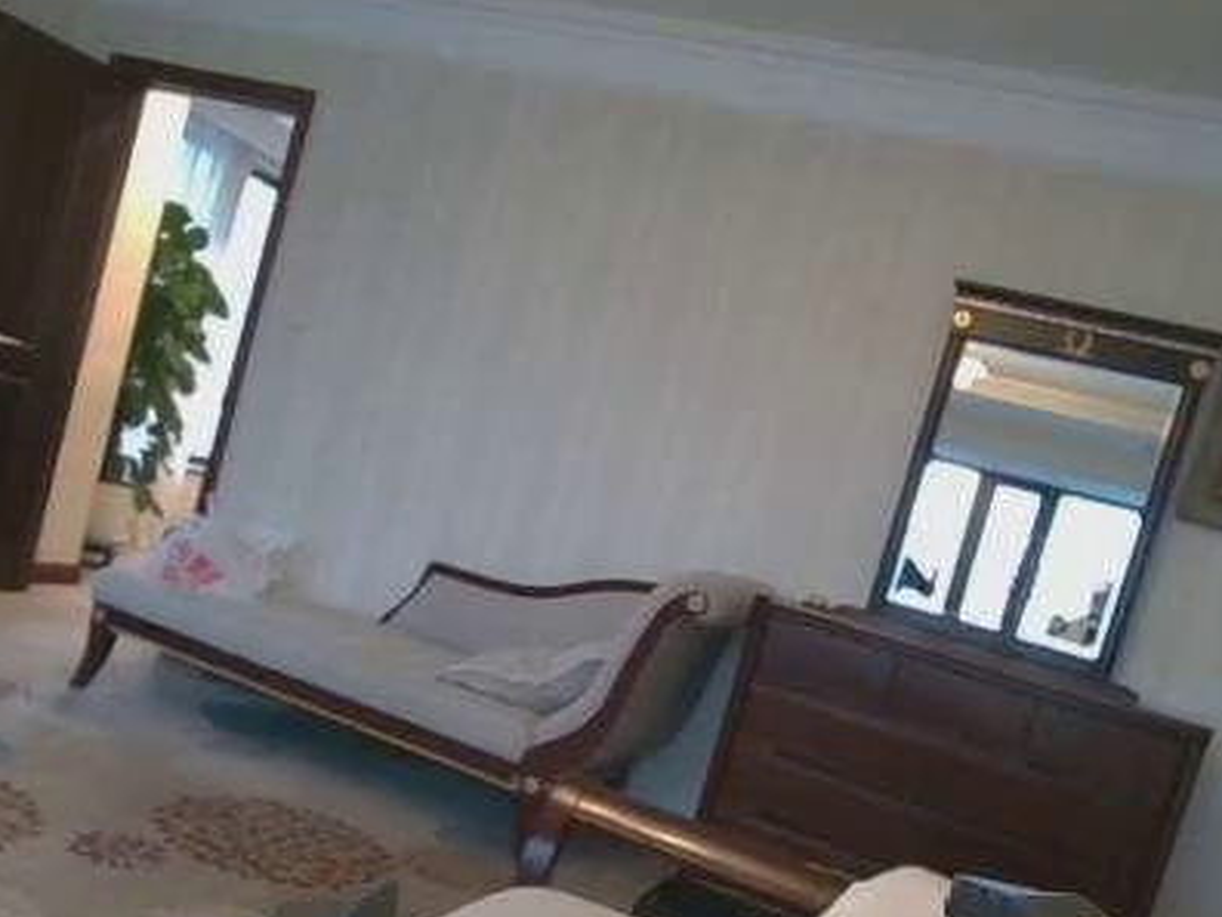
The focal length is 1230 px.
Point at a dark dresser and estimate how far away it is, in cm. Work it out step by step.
Position in the image: (877, 745)
Edge pixels: (728, 707), (1172, 839)
Apparent size = √((1172 − 728)² + (839 − 707)²) = 463 px
Actual size ≈ 117.4 cm
Distance from the camera = focal length × actual size ÷ apparent size = 1230 × 117.4 ÷ 463 = 311.9 cm
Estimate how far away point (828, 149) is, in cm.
376.6
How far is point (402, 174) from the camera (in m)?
4.215
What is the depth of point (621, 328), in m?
3.956
